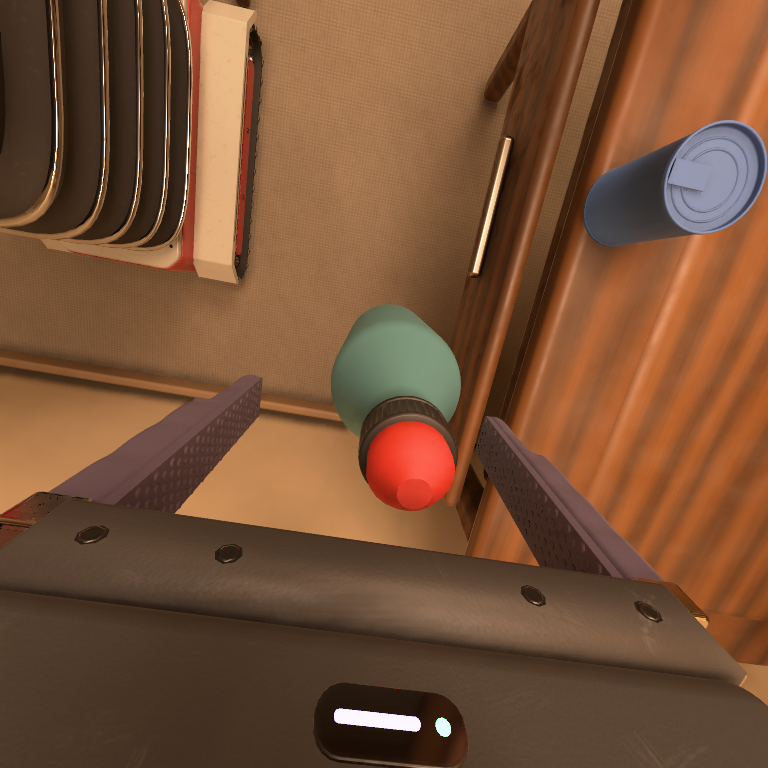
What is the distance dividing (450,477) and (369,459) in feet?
0.084

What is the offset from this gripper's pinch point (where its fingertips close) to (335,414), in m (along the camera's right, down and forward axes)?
(-0.148, 0.079, 0.927)

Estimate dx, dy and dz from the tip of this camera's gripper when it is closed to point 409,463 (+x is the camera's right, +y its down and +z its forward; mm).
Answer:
(14, 4, -106)

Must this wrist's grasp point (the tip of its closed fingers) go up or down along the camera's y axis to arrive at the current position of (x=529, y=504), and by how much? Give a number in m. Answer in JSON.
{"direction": "down", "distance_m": 0.030}

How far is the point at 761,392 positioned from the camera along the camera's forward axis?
1.133 ft

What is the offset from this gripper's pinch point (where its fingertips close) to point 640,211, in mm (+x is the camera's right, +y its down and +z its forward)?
(180, -135, 33)

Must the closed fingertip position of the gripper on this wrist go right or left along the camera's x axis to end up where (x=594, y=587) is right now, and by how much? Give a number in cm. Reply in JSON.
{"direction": "right", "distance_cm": 5.1}

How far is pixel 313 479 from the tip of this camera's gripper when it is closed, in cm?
68.8

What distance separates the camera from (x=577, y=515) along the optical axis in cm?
12.0

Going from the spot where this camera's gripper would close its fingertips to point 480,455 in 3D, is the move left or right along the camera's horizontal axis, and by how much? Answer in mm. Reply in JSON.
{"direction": "right", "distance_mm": 62}

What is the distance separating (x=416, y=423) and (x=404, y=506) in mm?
26

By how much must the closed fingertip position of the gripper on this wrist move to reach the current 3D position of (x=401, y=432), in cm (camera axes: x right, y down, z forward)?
(1.2, -0.4, -10.0)

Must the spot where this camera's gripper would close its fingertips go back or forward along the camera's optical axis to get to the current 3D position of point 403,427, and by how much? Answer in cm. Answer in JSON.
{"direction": "back", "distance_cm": 9.6}

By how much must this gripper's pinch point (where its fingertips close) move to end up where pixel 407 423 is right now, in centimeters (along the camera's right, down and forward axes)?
(1.4, -0.6, -9.4)

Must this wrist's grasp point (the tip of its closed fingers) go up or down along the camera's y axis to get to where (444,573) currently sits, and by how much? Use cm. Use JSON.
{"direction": "down", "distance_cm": 1.9}

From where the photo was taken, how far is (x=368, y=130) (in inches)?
38.73

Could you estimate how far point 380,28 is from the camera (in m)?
0.920

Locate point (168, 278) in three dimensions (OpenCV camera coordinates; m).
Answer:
(-0.657, -0.321, 1.083)

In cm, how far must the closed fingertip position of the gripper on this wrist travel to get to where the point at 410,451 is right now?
10.5

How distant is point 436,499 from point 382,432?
0.026 metres
